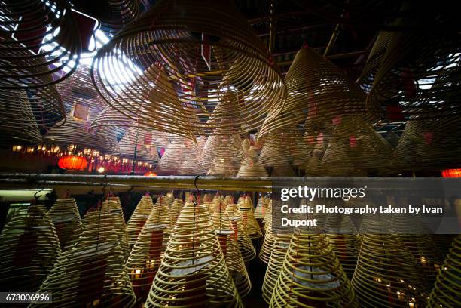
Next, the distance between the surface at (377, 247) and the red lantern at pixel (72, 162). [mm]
3439 mm
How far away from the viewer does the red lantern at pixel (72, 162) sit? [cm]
309.6 cm
